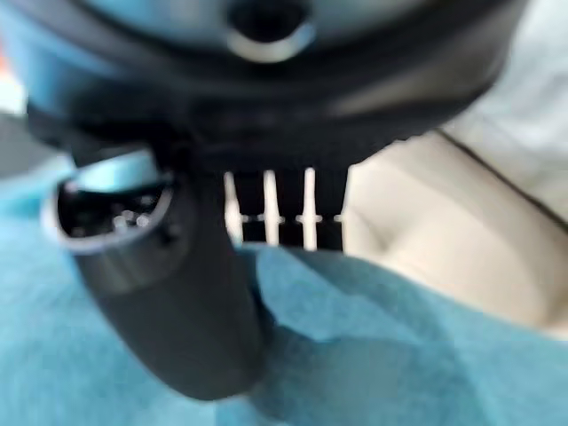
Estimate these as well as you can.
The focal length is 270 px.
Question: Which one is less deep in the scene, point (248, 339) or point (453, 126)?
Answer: point (248, 339)

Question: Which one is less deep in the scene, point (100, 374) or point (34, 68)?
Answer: point (34, 68)

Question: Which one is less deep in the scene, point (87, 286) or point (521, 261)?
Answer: point (87, 286)

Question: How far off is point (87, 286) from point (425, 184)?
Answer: approx. 33.8 centimeters

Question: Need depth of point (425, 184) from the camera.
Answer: approx. 31.8 centimeters

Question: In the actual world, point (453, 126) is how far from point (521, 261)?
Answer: approx. 15.4 centimeters

